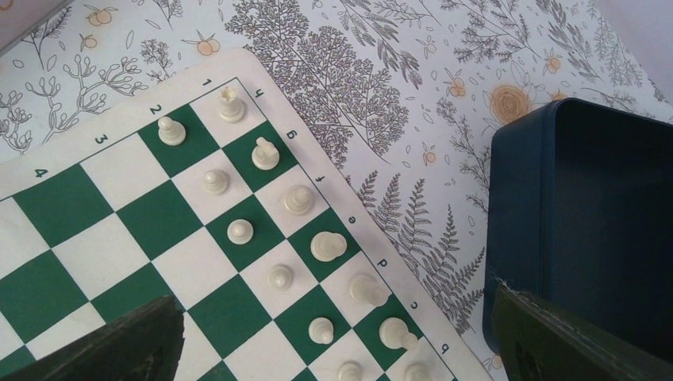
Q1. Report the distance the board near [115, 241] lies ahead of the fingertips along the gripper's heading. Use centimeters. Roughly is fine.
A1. 10 cm forward.

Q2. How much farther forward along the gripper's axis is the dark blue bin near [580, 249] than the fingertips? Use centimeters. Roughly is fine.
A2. About 17 cm along the axis.

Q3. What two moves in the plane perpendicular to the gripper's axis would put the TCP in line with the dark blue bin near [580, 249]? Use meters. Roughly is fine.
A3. The in-plane displacement from the gripper axis to the dark blue bin near [580, 249] amounts to 0.20 m right and 0.09 m down.

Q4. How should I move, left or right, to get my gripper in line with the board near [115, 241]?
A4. My answer: left.

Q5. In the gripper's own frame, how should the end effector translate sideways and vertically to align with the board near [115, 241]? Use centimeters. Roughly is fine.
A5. The in-plane displacement from the gripper axis to the board near [115, 241] amounts to 14 cm left and 4 cm down.

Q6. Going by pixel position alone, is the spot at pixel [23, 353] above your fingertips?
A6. No.

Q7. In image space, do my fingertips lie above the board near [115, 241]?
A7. No.

